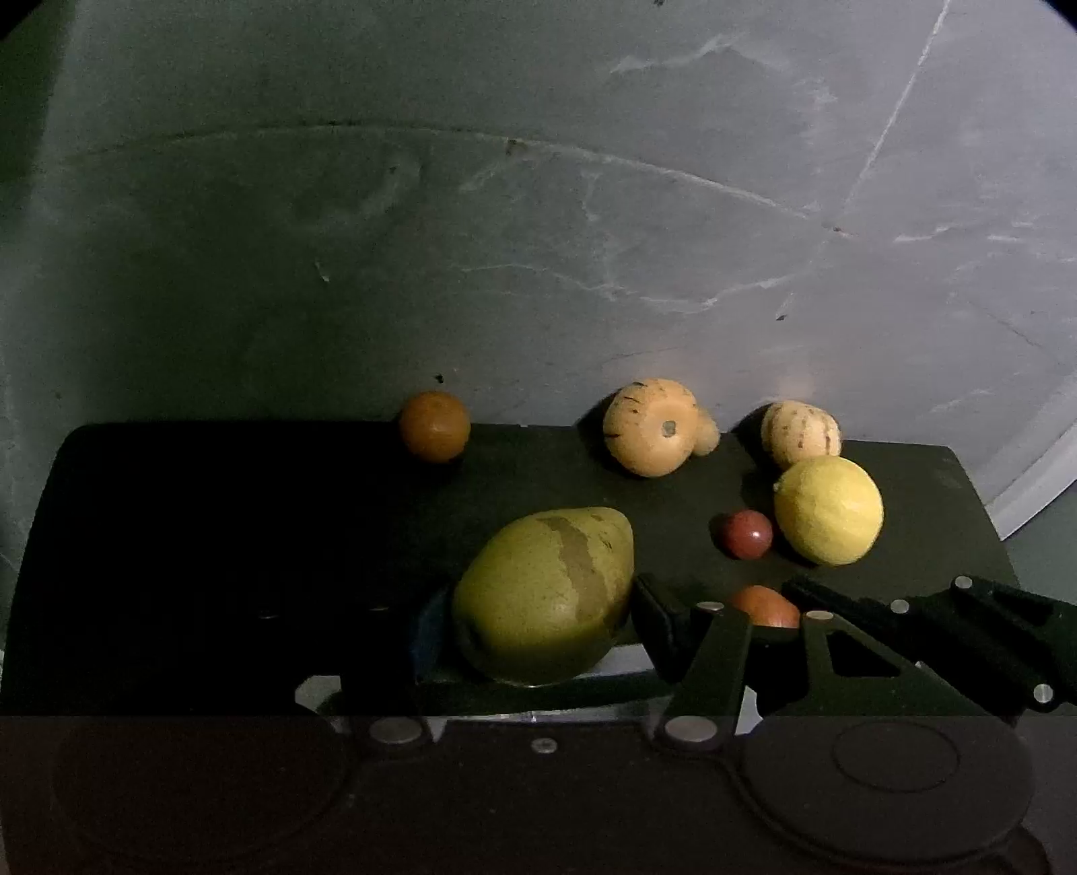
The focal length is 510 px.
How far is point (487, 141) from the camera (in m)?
0.13
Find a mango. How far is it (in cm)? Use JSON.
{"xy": [546, 593], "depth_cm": 12.7}
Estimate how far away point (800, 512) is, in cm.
21.8
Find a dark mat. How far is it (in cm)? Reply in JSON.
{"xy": [235, 539], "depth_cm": 17.5}
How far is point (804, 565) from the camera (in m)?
0.24
